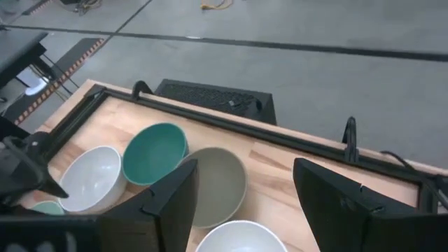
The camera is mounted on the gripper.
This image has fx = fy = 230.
Is the taupe grey bowl at (222, 177) positioned less than 20 cm from the arm's fingertips? Return JSON. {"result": false}
